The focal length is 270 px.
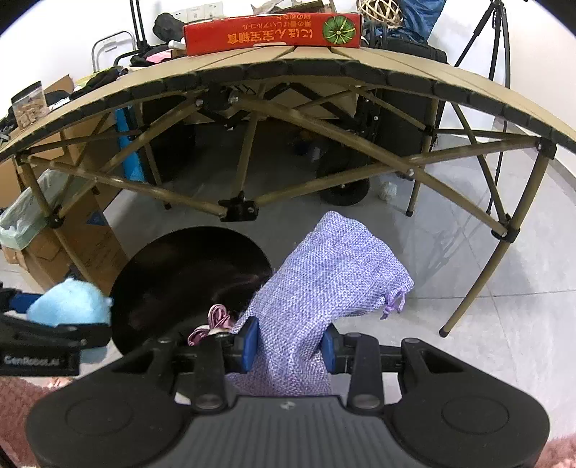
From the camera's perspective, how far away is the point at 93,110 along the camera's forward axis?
15.3cm

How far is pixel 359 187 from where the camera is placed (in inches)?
30.42

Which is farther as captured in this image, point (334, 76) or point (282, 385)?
point (334, 76)

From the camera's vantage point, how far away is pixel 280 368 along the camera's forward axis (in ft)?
0.375

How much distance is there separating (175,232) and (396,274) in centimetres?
31.8

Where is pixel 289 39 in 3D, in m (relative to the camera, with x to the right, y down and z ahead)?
(0.000, -0.394, 0.358)

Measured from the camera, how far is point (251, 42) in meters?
0.366

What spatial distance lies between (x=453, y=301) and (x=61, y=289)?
739 millimetres

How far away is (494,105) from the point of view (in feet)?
0.404

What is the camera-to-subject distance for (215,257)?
0.407 metres

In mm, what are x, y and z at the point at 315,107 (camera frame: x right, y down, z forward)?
(72, -429, 663)

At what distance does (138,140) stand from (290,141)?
0.960 m

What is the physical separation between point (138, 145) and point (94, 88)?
0.297m

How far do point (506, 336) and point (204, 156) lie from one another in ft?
4.381

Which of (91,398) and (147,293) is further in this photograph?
(147,293)

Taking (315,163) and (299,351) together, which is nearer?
(299,351)

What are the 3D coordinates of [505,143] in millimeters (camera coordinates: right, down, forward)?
(257, -138, 218)

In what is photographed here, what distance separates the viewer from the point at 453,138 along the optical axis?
1129mm

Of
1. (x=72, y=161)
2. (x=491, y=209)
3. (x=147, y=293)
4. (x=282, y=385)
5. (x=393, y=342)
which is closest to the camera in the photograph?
(x=282, y=385)

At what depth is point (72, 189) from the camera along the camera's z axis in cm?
42.2

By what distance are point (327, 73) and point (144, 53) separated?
982mm

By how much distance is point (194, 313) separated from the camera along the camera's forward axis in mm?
481

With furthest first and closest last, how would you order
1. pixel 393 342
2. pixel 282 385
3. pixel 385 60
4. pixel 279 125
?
pixel 279 125 > pixel 393 342 > pixel 385 60 > pixel 282 385
